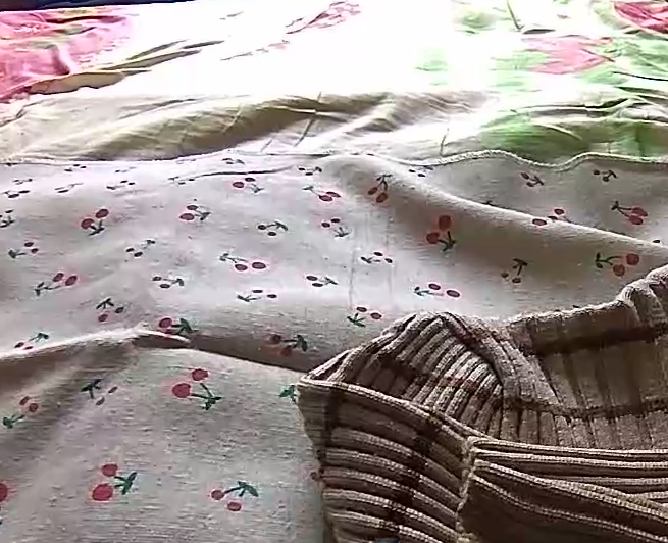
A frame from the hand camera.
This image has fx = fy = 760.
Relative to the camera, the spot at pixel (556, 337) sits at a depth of 10.2 inches.
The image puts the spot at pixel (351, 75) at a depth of 25.1 inches.
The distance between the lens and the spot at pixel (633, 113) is 18.0 inches.
